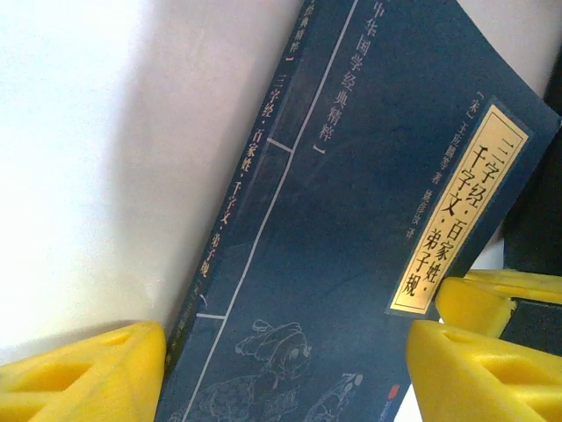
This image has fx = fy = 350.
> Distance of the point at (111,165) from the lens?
3.2 in
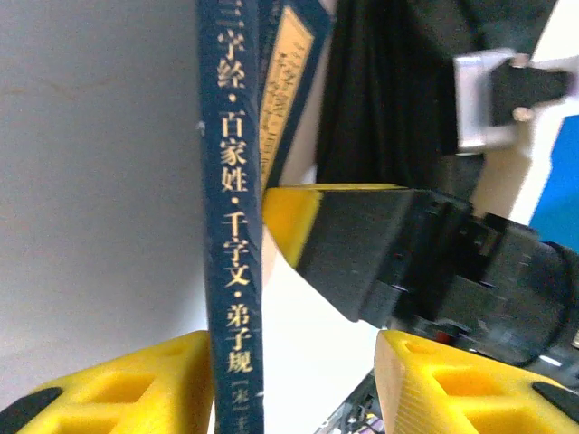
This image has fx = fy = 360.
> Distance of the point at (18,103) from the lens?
3.5 in
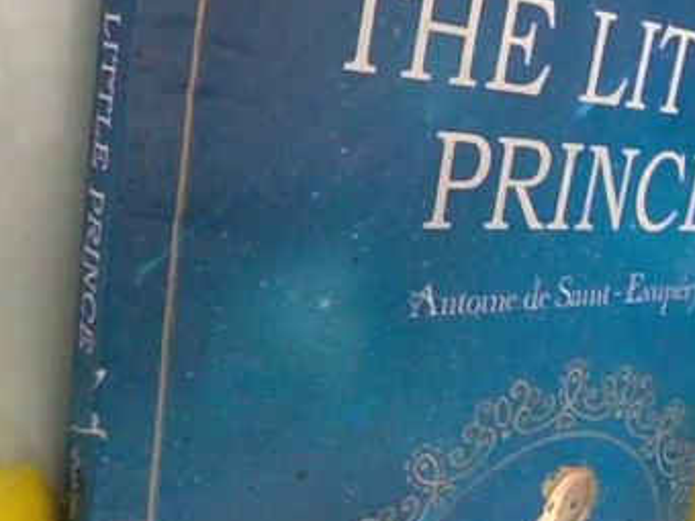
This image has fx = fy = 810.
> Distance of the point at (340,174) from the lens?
3.8 in
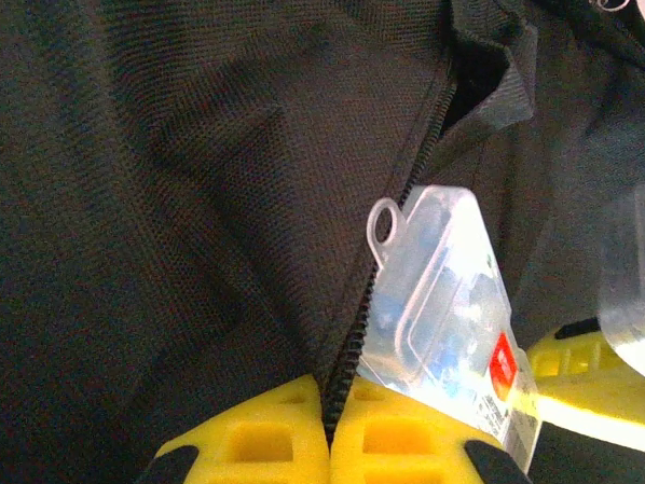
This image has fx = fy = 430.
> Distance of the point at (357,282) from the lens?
3.4 in
